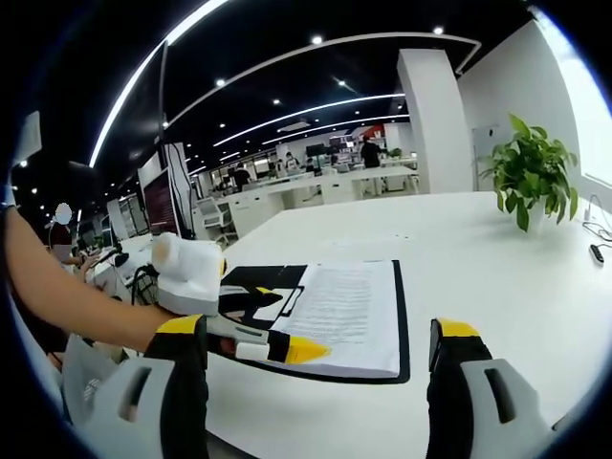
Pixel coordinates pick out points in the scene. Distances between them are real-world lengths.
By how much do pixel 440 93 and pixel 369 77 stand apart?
2.21 meters

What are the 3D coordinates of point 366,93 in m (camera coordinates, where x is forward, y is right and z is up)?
(4.101, 1.336, 3.606)

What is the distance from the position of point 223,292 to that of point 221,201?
329.6cm

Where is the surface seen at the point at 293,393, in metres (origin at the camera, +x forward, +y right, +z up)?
(0.205, -0.028, -0.210)

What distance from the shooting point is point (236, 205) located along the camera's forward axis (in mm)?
2894

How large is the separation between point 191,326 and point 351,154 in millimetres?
5281

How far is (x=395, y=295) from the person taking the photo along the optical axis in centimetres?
33.7

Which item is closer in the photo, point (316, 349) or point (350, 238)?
point (316, 349)

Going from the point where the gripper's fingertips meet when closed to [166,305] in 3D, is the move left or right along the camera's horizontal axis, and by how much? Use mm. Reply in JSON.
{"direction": "left", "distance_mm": 145}

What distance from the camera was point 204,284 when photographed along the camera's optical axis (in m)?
0.16

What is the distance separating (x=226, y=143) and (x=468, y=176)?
20.029 ft

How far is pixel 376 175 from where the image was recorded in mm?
2435

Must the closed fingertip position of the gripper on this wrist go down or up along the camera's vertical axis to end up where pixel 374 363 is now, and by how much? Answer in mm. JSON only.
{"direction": "down", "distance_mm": 104}

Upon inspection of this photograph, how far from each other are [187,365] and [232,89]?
4336 mm

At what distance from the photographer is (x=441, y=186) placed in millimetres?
2346

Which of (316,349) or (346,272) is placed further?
(346,272)

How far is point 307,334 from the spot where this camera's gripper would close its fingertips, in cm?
19.8

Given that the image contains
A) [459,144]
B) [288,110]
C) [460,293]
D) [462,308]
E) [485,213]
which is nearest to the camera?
[462,308]

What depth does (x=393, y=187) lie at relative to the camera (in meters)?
4.71

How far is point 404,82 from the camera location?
2228 millimetres

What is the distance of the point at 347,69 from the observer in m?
2.97

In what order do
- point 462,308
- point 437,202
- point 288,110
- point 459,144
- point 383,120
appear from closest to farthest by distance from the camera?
point 462,308 < point 437,202 < point 459,144 < point 288,110 < point 383,120

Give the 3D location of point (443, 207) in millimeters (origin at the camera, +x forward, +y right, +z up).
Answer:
(754, 567, 117)

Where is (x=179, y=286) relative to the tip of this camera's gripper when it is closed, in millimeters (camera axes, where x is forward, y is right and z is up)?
(22, -125, 15)

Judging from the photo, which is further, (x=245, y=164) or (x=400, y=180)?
(x=245, y=164)

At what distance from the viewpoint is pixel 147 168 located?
341.8 cm

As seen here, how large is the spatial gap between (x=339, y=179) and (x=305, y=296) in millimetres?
2359
